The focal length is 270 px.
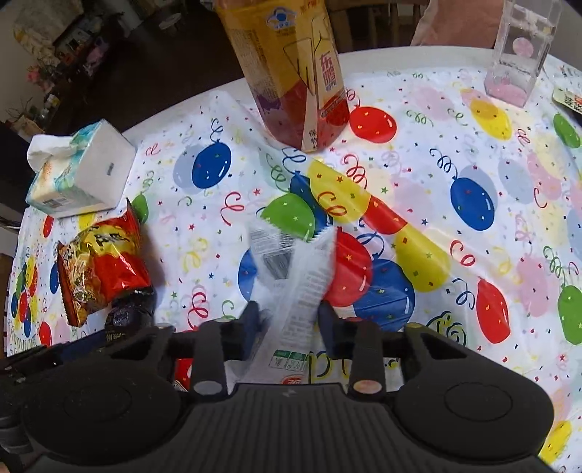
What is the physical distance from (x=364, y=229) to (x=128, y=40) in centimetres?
421.0

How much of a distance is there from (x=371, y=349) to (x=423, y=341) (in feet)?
0.068

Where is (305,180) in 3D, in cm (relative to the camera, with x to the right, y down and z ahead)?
(1.3, -4.6, 19.8)

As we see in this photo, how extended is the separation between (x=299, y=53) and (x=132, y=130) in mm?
288

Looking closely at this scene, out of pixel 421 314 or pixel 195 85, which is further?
pixel 195 85

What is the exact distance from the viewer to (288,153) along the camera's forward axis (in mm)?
207

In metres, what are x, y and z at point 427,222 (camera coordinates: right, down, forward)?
(0.102, -0.015, 0.180)

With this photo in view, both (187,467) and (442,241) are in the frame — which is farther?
(442,241)

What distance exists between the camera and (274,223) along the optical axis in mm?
209

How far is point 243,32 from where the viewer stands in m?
0.122

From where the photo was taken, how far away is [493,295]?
5.84 inches

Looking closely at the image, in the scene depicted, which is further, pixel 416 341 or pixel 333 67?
pixel 333 67

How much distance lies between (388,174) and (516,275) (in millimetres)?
131

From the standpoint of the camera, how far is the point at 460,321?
140 millimetres

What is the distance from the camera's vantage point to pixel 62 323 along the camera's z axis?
0.243m

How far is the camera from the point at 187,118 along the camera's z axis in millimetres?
281

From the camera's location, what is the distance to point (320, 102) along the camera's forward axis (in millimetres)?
175

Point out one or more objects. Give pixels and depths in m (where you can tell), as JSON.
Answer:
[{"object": "balloon tablecloth", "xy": [455, 218], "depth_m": 0.176}, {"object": "tall orange drink bottle", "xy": [291, 69], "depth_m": 0.143}, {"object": "clear plastic box", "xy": [520, 55]}]
